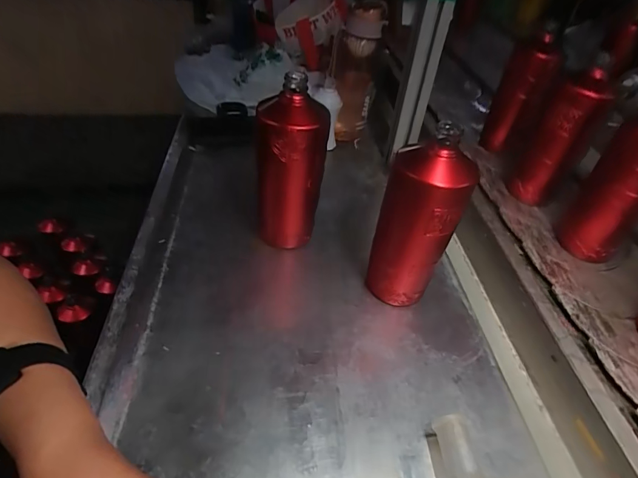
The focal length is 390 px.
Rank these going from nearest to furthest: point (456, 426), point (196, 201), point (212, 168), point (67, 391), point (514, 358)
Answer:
point (67, 391) < point (456, 426) < point (514, 358) < point (196, 201) < point (212, 168)

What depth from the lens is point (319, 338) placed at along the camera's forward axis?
1.434 feet

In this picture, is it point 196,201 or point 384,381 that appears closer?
point 384,381

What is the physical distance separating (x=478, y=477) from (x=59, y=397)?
1.002ft

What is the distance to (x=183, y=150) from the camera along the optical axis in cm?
69.0

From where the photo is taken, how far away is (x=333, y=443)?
1.171ft

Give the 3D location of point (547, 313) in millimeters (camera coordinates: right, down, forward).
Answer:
(265, 87, 459)

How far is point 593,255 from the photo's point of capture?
54.2cm

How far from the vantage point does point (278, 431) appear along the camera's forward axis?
1.171 ft

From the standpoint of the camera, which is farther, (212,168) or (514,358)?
(212,168)

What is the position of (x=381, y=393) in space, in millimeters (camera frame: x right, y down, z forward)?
(63, 157, 400)

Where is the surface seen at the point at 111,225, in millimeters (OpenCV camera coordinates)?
(-845, -56, 1610)

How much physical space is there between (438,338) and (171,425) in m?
0.294

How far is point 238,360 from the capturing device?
40.6 cm

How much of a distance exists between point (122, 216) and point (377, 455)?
1522mm

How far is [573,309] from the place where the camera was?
47.2cm

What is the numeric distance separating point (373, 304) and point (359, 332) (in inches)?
1.88

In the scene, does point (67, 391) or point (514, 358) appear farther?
point (514, 358)

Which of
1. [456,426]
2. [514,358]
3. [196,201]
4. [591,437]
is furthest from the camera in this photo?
[196,201]

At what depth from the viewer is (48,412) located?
22.9cm

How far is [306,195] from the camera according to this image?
0.492m

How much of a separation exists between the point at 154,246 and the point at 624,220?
605 mm

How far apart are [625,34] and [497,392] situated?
1.308 metres
